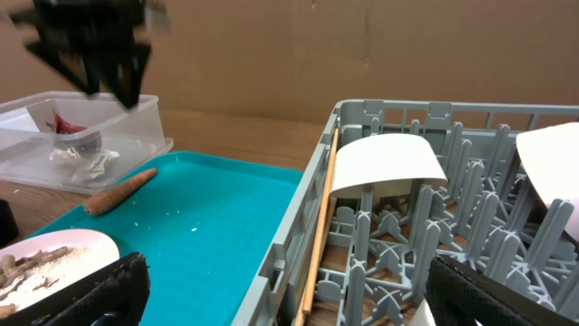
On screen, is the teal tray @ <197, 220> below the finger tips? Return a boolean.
False.
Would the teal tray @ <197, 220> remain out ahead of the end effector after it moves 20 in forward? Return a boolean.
False
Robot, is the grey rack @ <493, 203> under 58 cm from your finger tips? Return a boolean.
True
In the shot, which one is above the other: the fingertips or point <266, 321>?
In the shot, the fingertips are above point <266, 321>.
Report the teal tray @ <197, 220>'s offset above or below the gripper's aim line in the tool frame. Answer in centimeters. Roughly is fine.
It's 16 cm down in the gripper's frame.
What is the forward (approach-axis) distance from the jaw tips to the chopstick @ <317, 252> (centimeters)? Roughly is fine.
The chopstick @ <317, 252>: 14 cm.
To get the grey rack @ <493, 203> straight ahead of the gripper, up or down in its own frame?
You'd move down.
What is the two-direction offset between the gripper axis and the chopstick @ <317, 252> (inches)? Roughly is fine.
Go 1 in right and 5 in down.
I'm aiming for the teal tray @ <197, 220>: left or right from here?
Left, judging by the image.
